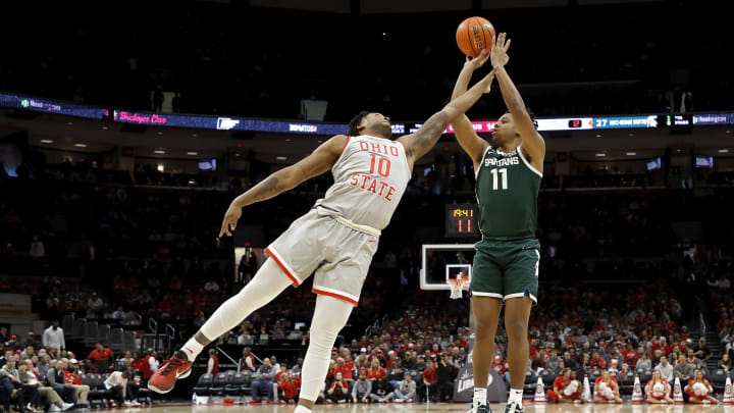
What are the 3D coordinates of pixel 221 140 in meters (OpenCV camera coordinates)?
(-6.07, -2.77, 35.31)

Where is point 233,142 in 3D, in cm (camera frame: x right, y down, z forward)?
(-562, -271, 3572)

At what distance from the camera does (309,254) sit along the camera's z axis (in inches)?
210

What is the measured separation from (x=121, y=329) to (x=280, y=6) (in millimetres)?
17922

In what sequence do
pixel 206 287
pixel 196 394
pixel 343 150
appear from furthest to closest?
pixel 206 287
pixel 196 394
pixel 343 150

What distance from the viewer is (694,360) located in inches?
771

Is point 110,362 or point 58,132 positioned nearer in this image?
point 110,362

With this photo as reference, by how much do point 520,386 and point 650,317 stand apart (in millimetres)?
20594

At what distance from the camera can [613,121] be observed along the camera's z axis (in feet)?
101

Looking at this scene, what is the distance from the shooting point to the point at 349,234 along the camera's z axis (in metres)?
5.46

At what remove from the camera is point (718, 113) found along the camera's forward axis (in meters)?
30.2

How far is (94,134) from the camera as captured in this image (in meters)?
33.6

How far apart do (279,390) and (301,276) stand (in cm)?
1533

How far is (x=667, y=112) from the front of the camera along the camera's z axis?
30.7 meters

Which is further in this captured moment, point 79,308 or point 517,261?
point 79,308

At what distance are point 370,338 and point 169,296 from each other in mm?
7708

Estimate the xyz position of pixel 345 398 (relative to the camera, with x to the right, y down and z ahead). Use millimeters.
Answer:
(-511, 4470, 19719)

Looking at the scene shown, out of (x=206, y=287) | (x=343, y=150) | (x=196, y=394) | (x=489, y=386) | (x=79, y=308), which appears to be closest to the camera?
(x=343, y=150)

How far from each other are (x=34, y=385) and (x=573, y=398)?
1130 centimetres

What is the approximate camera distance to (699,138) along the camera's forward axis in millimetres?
33594

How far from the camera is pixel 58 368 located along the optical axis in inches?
669

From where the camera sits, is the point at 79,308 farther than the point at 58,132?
No

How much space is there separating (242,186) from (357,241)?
30.2 m
